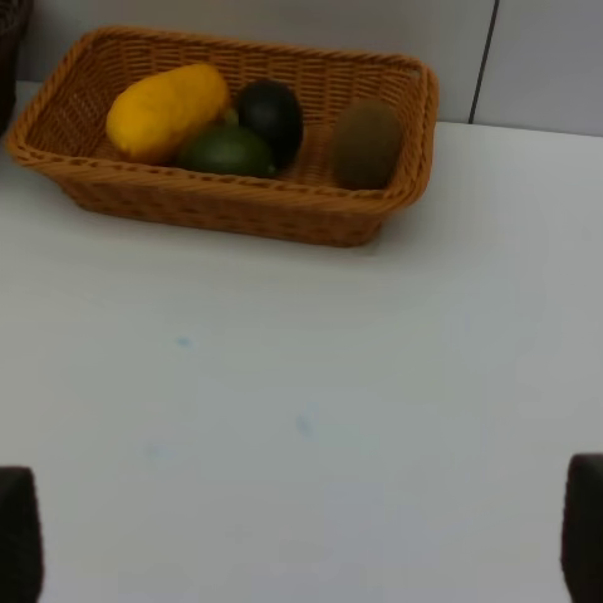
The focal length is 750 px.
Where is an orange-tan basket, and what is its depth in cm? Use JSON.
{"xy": [240, 209], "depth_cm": 52.9}
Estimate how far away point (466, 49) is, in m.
0.633
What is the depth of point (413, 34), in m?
0.633
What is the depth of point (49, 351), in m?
0.485
